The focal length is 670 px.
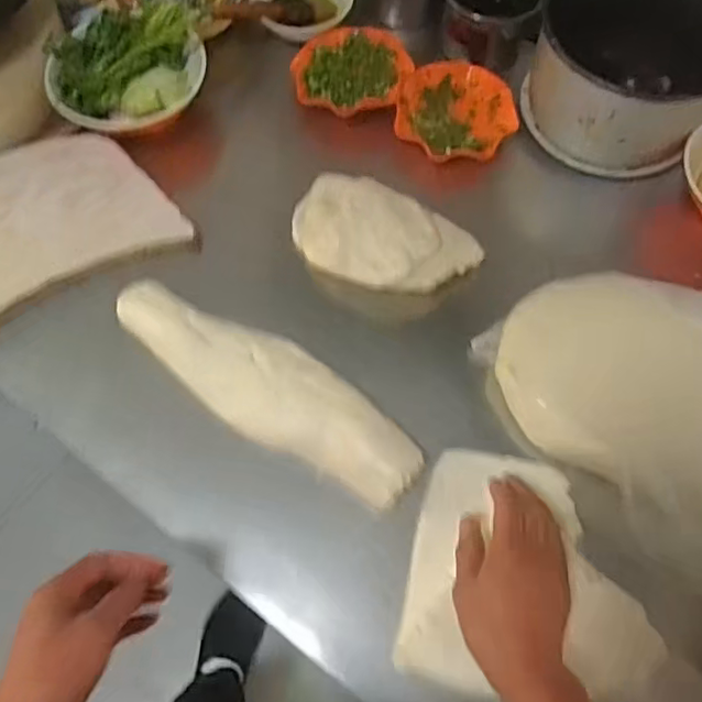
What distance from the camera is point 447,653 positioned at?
0.61 meters

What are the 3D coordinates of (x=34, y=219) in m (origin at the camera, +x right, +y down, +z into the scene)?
(-0.366, -0.152, 0.771)

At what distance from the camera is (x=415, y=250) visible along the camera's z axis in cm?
72.3

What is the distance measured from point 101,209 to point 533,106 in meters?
0.53

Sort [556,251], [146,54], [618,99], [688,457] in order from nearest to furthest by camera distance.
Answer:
[688,457] → [618,99] → [146,54] → [556,251]

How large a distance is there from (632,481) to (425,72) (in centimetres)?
55.8

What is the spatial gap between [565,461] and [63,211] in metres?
0.62

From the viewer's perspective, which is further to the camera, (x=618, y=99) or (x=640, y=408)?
(x=618, y=99)

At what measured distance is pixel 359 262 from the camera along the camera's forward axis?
72.3 centimetres

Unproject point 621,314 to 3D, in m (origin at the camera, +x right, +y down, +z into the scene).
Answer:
(0.280, -0.038, 0.690)

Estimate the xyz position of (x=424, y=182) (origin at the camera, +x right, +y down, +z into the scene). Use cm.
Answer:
(9.5, -21.9, 86.5)

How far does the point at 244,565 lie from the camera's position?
2.112ft

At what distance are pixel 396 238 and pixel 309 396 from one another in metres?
0.20

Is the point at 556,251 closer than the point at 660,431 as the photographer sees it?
No

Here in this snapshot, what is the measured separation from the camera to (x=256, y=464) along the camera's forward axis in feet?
2.18

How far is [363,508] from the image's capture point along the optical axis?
2.137 ft

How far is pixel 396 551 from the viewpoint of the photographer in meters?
0.64

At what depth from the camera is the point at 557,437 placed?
0.68 metres

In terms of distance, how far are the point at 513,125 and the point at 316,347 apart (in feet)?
1.24

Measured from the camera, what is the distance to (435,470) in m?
0.67

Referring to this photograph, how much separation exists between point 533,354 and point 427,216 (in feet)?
0.63

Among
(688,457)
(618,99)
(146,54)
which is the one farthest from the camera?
(146,54)

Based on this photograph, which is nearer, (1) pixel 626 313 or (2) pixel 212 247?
(1) pixel 626 313
